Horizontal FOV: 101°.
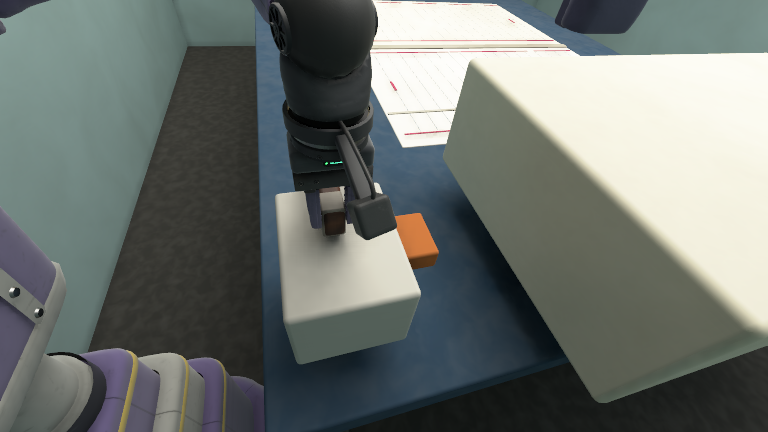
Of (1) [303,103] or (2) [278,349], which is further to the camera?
(2) [278,349]

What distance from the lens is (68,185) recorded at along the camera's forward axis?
44.35 inches

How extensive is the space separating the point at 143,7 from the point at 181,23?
0.820 m

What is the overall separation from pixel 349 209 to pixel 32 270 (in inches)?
12.58

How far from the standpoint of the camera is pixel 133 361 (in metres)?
0.448

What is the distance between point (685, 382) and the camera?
121.9 cm

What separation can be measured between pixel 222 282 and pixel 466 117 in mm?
1209

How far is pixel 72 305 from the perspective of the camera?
41.95 inches

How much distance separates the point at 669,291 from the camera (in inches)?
10.94

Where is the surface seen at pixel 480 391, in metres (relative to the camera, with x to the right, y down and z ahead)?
(0.343, 0.624, 1.132)

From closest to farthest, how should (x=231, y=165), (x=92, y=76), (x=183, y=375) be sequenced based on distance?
(x=183, y=375) → (x=92, y=76) → (x=231, y=165)

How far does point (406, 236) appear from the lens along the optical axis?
0.396 m

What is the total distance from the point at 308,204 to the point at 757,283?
0.377m

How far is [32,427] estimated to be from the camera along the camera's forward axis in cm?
32.5

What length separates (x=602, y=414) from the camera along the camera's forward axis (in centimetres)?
111.7

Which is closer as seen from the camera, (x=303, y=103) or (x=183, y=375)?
(x=303, y=103)

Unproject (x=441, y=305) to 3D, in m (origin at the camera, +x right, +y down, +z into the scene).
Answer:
(0.095, 0.147, 0.523)

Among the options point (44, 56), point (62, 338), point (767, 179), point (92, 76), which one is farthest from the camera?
point (92, 76)

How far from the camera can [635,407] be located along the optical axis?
3.747 ft

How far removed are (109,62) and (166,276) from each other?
1.076m

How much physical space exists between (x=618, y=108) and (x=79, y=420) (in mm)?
775

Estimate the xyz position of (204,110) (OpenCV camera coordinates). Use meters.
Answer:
(-1.230, -0.723, 2.179)

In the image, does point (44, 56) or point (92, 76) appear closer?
point (44, 56)
